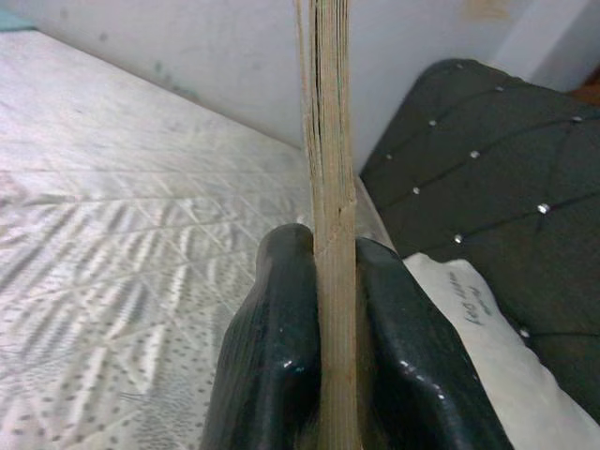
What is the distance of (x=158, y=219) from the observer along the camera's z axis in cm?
71.6

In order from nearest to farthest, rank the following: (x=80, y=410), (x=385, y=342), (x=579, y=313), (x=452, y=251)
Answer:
(x=385, y=342)
(x=80, y=410)
(x=579, y=313)
(x=452, y=251)

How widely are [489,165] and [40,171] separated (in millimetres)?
929

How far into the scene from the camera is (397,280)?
0.232 ft

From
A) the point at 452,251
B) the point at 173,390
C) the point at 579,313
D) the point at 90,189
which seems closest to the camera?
the point at 173,390

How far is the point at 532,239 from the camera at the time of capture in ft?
2.36

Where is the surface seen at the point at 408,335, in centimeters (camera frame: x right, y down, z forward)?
(1.7, 1.8, 6.0)

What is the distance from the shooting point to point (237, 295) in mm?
651

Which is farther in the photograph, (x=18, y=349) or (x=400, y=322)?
(x=18, y=349)

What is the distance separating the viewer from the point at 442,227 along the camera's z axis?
3.112 ft

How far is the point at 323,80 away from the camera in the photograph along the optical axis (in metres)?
0.08

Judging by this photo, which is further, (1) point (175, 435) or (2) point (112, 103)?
(2) point (112, 103)

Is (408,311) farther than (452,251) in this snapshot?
No

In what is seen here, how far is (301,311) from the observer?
6.2cm

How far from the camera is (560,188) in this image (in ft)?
2.33

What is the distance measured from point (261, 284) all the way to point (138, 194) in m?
0.76

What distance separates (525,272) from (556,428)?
0.31m

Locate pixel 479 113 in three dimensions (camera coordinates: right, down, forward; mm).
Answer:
(456, -285, 981)

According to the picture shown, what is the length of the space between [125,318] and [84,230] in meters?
0.19

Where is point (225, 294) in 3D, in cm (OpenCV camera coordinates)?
(-13.1, 11.9, 64.0)

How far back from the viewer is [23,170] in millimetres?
658

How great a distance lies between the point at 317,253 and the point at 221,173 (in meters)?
0.95

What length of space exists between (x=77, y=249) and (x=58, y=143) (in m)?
0.32
